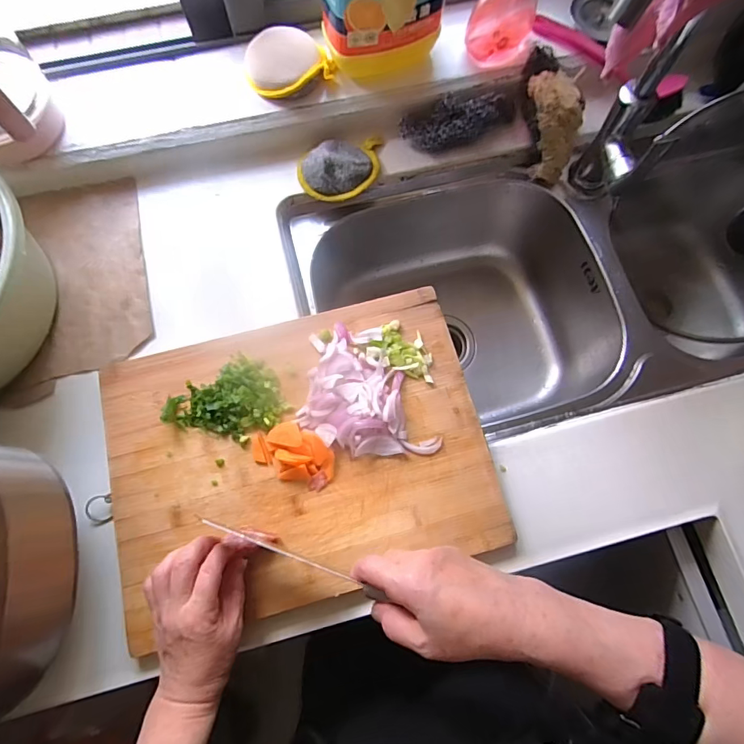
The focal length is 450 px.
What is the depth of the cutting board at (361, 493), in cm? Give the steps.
Edge pixels: (114, 516), (474, 406)
Actual span: about 39.9 cm
Span in the image = sqrt((474 - 114)^2 + (516 - 406)^2) = 376 px
Distance = focal length * actual span / span in the image = 450 * 39.9 / 376 = 47.8 cm
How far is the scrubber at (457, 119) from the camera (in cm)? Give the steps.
Edge pixels: (409, 142), (509, 96)
Actual span: about 15.0 cm
Span in the image = sqrt((509 - 409)^2 + (142 - 96)^2) = 110 px
Distance = focal length * actual span / span in the image = 450 * 15.0 / 110 = 61.4 cm
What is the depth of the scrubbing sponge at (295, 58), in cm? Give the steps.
Edge pixels: (244, 66), (336, 66)
Actual span: about 11.6 cm
Span in the image = 336 - 244 = 92 px
Distance = focal length * actual span / span in the image = 450 * 11.6 / 92 = 56.7 cm
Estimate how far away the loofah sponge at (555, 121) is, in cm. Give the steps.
Edge pixels: (548, 71), (553, 186)
Actual span: about 15.4 cm
Span in the image = sqrt((553 - 548)^2 + (186 - 71)^2) = 115 px
Distance = focal length * actual span / span in the image = 450 * 15.4 / 115 = 60.3 cm
